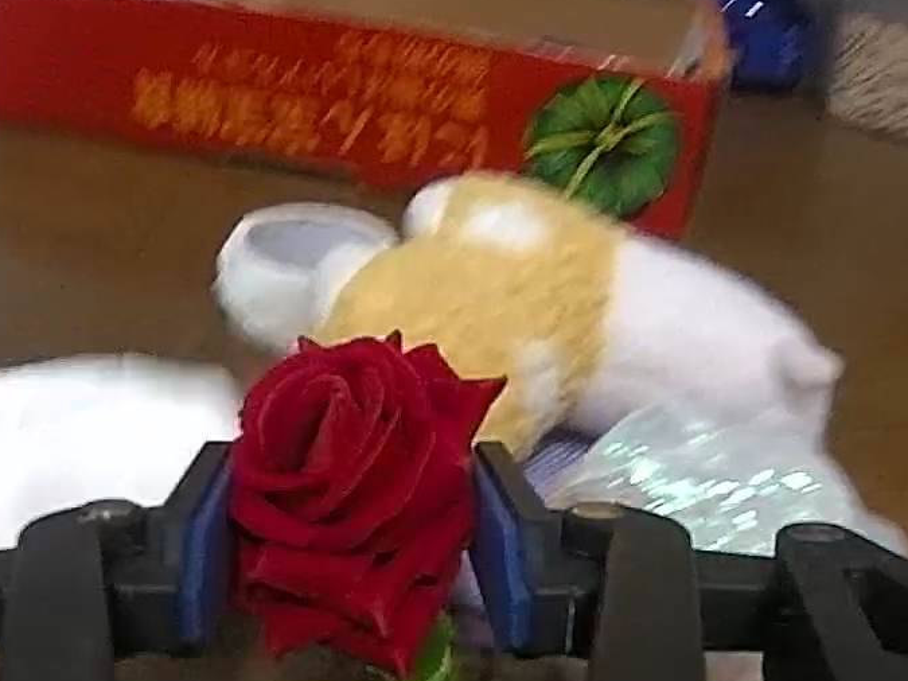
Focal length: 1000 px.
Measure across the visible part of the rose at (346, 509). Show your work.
Actual size ~ 4.2 cm
Edge pixels: (318, 644), (383, 340)
Size in pixels = sqrt((383 - 318)**2 + (644 - 340)**2) = 311 px
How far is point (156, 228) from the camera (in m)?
0.362
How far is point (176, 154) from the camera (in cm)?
42.9
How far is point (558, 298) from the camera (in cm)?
22.8
